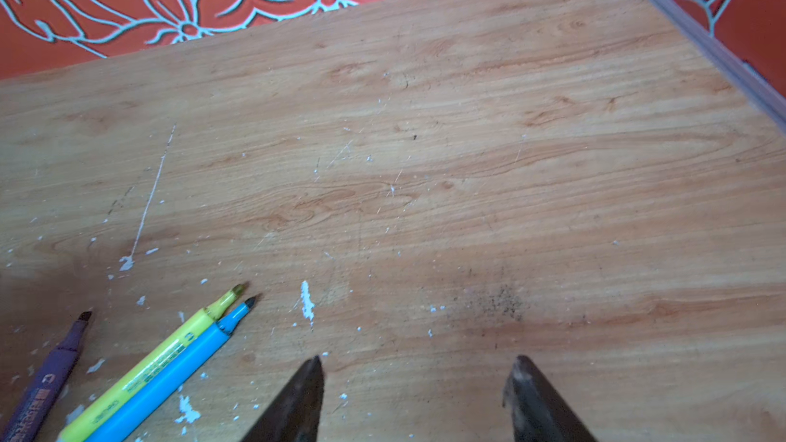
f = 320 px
Q1. On which side of the blue pen at pixel x=178, y=371, right or left as the camera sees it, should a brace go so it doesn't tip when the gripper pulls it sideways?
A1. Right.

Q2. If a plan requires the blue pen at pixel x=178, y=371 to be right of the gripper in the camera view, is that requirement met?
A2. No.

